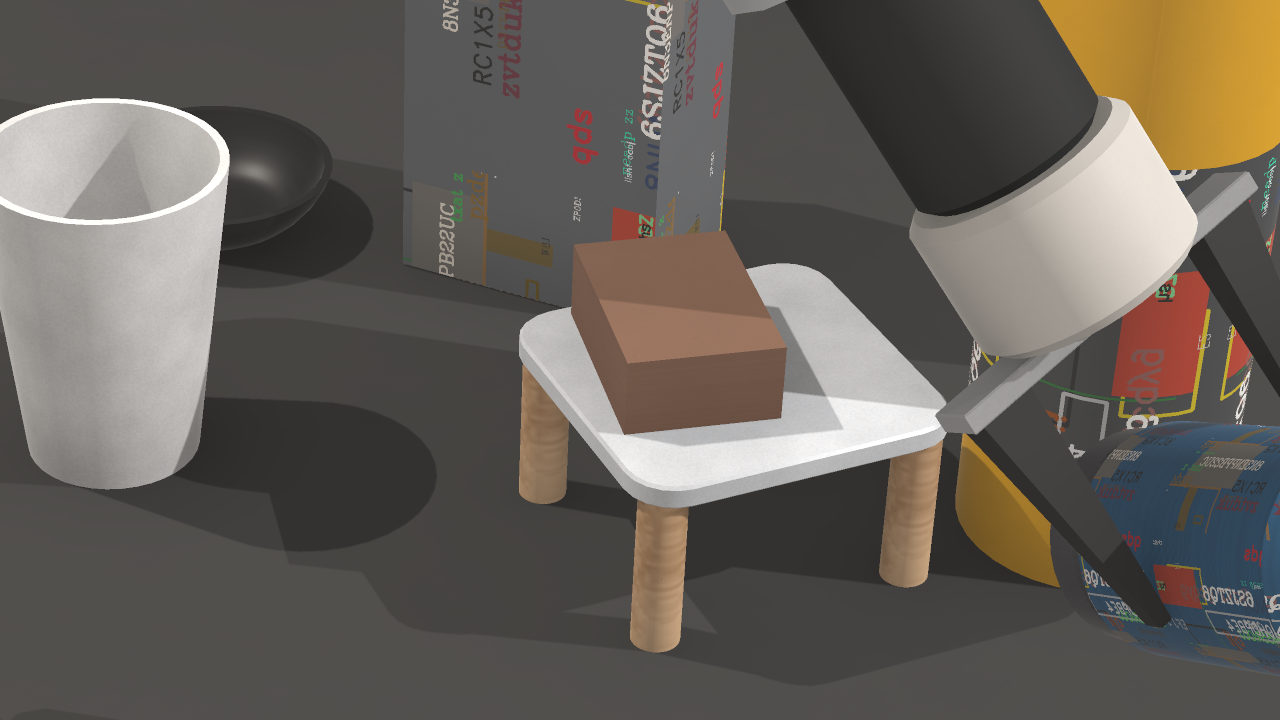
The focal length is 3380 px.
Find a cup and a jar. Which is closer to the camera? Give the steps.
Cup: at (110, 283), depth ≈ 104.6 cm
Jar: at (1189, 540), depth ≈ 85.0 cm
Compare the depths: 85.0 < 104.6
Answer: jar
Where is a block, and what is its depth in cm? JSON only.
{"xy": [677, 332], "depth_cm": 102.9}
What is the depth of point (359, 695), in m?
1.016
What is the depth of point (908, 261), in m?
1.242
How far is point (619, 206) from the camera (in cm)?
117.2
